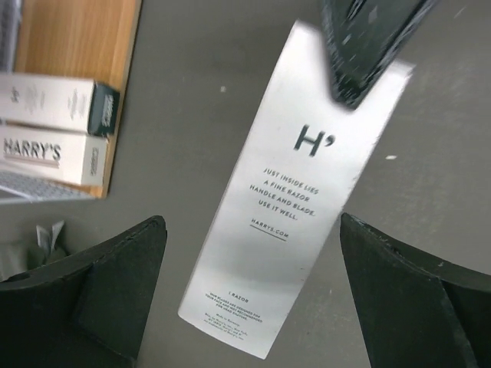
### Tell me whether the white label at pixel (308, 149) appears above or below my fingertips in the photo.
In the photo, the white label at pixel (308, 149) is above the fingertips.

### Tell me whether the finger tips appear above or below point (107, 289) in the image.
The finger tips appear above point (107, 289) in the image.

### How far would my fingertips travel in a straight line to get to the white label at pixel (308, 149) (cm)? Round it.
Straight-line range from the fingertips to the white label at pixel (308, 149): 5 centimeters.

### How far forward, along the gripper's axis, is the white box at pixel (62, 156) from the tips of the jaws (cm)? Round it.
Along the gripper's pointing direction, the white box at pixel (62, 156) lies ahead of the fingertips by 16 centimeters.

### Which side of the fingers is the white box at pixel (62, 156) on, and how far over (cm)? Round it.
Seen from the wrist camera, the white box at pixel (62, 156) is offset from the fingertips by 22 centimeters left.

